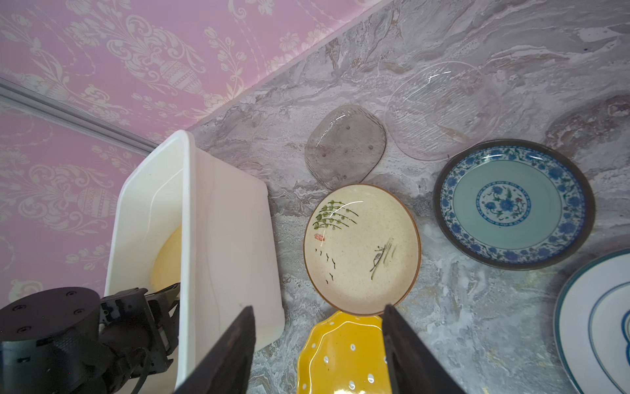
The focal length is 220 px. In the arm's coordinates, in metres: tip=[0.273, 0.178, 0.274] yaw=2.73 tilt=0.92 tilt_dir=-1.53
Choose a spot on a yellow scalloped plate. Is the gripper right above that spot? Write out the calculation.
Yellow scalloped plate: pixel (342, 361)
Spot straight below the gripper: (404, 288)
Error right in the image ≈ -0.102 m
Error up in the image ≈ -0.097 m
Image right, in the arm's axes = (cos(yaw), sin(yaw)) = (cos(2.73), sin(2.73)) = (-0.916, 0.400)
Image up, in the arm's axes = (-sin(yaw), cos(yaw)) = (-0.400, -0.916)
Move = error right × image right + error up × image up = -0.102 × (-0.916, 0.400) + (-0.097) × (-0.400, -0.916) = (0.132, 0.048) m
New position = tip + move = (0.273, 0.178) + (0.132, 0.048) = (0.405, 0.226) m
Length of the move = √(0.132² + 0.048²) = 0.140 m
Lined up (within 0.02 m)? 0.140 ≥ 0.02, so no
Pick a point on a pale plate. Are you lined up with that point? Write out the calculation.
Pale plate: pixel (362, 238)
Spot straight below the gripper: (404, 288)
Error right in the image ≈ -0.058 m
Error up in the image ≈ 0.066 m
Image right, in the arm's axes = (cos(yaw), sin(yaw)) = (cos(2.73), sin(2.73)) = (-0.916, 0.400)
Image up, in the arm's axes = (-sin(yaw), cos(yaw)) = (-0.400, -0.916)
Move = error right × image right + error up × image up = -0.058 × (-0.916, 0.400) + 0.066 × (-0.400, -0.916) = (0.027, -0.084) m
New position = tip + move = (0.273, 0.178) + (0.027, -0.084) = (0.300, 0.094) m
Length of the move = √(0.027² + (-0.084)²) = 0.088 m
Lined up (within 0.02 m)? 0.088 ≥ 0.02, so no
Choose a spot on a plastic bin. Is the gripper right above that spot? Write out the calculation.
Plastic bin: pixel (237, 266)
Spot straight below the gripper: (404, 288)
Error right in the image ≈ -0.215 m
Error up in the image ≈ 0.027 m
Image right, in the arm's axes = (cos(yaw), sin(yaw)) = (cos(2.73), sin(2.73)) = (-0.916, 0.400)
Image up, in the arm's axes = (-sin(yaw), cos(yaw)) = (-0.400, -0.916)
Move = error right × image right + error up × image up = -0.215 × (-0.916, 0.400) + 0.027 × (-0.400, -0.916) = (0.186, -0.111) m
New position = tip + move = (0.273, 0.178) + (0.186, -0.111) = (0.459, 0.067) m
Length of the move = √(0.186² + (-0.111)²) = 0.217 m
Lined up (within 0.02 m)? 0.217 ≥ 0.02, so no
